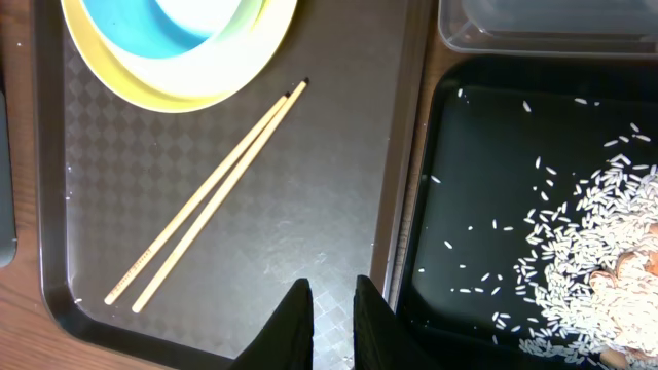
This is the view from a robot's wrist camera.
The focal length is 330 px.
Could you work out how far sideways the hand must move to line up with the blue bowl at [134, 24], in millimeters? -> 132 left
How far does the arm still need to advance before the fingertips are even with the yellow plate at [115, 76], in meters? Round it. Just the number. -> 0.19
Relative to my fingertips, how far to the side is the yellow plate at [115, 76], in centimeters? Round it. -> 16 left
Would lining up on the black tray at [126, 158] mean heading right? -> no
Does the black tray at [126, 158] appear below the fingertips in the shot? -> no
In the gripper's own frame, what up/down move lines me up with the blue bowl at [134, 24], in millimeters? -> 76 up
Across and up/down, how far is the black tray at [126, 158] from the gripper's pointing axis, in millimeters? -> 165 left; 24 down
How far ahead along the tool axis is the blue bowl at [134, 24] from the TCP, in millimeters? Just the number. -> 178
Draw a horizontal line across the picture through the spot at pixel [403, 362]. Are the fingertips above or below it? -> above
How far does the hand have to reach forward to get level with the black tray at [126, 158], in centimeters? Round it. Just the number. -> 18
